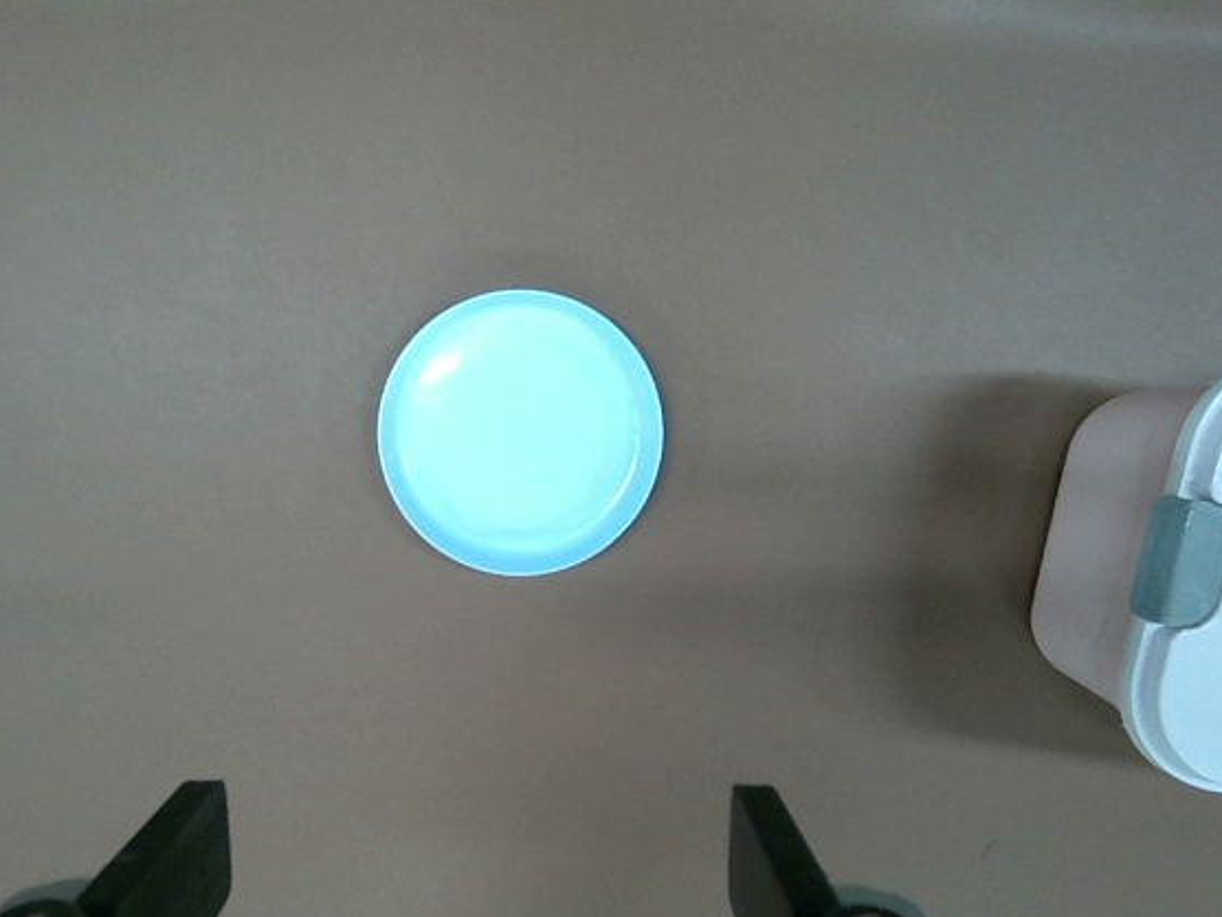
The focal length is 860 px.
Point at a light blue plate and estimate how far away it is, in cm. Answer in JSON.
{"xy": [521, 407], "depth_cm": 56.8}
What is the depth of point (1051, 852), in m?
0.618
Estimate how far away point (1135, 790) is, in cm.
61.2
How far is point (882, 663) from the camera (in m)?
0.598
